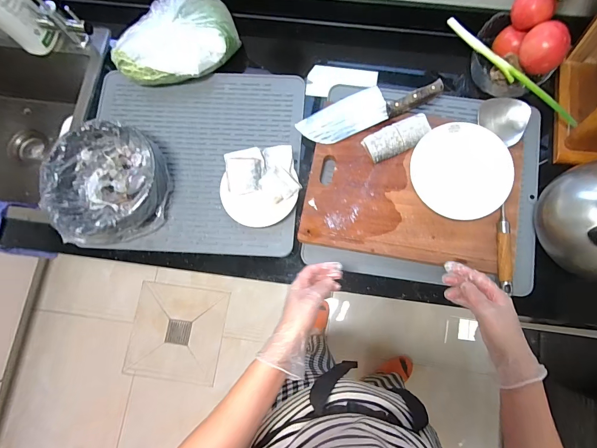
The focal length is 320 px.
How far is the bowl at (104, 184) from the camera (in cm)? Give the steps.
Endpoints: (39, 183), (171, 183)
Real span ≈ 25.1 cm
Span in the image = 171 - 39 = 132 px
Depth = focal length · real span / span in the image = 320 · 25.1 / 132 = 60.8 cm
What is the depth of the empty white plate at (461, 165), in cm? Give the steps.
Endpoints: (409, 171), (514, 171)
Real span ≈ 19.7 cm
Span in the image = 514 - 409 = 105 px
Depth = focal length · real span / span in the image = 320 · 19.7 / 105 = 60.0 cm
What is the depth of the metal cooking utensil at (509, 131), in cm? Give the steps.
Endpoints: (523, 101), (503, 290)
Real span ≈ 35.6 cm
Span in the image = √((523 - 503)² + (290 - 101)²) = 190 px
Depth = focal length · real span / span in the image = 320 · 35.6 / 190 = 60.0 cm
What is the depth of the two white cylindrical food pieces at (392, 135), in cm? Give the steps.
Endpoints: (366, 151), (429, 123)
Real span ≈ 13.3 cm
Span in the image = √((429 - 366)² + (151 - 123)²) = 69 px
Depth = focal length · real span / span in the image = 320 · 13.3 / 69 = 61.7 cm
